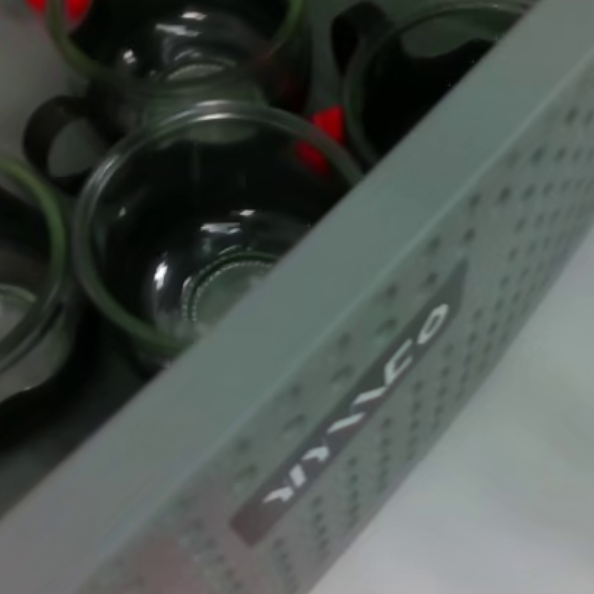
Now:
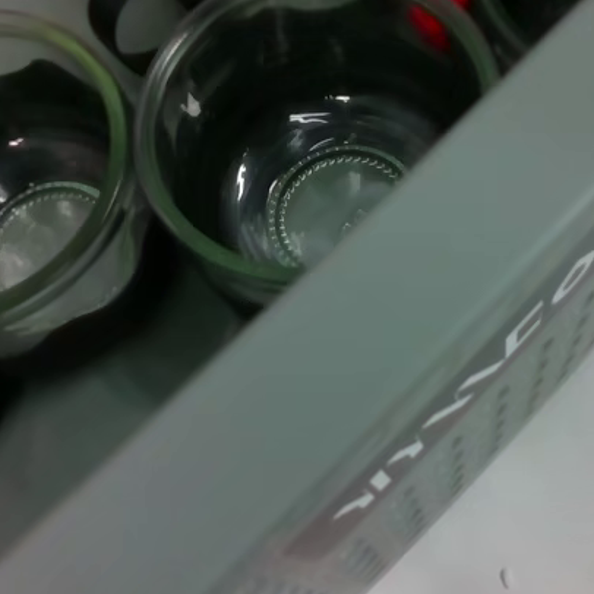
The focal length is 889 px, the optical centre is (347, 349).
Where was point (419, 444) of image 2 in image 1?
[325, 449]
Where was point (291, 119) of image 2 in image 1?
[202, 228]
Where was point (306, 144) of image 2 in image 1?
[214, 250]
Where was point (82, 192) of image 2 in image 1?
[13, 294]
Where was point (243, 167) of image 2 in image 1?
[162, 265]
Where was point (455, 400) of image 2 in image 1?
[351, 414]
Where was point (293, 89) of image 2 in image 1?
[203, 206]
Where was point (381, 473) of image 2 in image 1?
[297, 467]
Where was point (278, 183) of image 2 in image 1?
[190, 282]
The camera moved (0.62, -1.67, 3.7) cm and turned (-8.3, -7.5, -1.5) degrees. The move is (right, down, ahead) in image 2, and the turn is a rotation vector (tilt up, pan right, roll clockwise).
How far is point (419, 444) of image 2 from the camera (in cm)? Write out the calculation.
Match in image 1: (325, 449)
Lens distortion: small
Without the rotation = (325, 449) rotated by (8.3, 7.5, 1.5) degrees = (441, 321)
Disparity in y = 321 - 444 = -123 px
Pixels from centre = 321 - 349 = -28 px
Depth = (focal length * move down - pixels from centre * move ahead) / disparity = (889 * (-1.67) - (-28) * 3.7) / (-123) = (-1484.63 - (-103.6)) / (-123) = -1381.03 / (-123) = 11.2 cm
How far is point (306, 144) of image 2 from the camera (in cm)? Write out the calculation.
Match in image 1: (214, 250)
Lens distortion: small
Without the rotation = (214, 250) rotated by (8.3, 7.5, 1.5) degrees = (334, 116)
Disparity in x = 334 - 306 = 28 px
Pixels from centre = 334 - 347 = -13 px
Depth = (focal length * move right - pixels from centre * move ahead) / disparity = (889 * 0.62 - (-13) * 3.7) / 28 = (551.18 - (-48.1)) / 28 = 599.28 / 28 = 21.4 cm
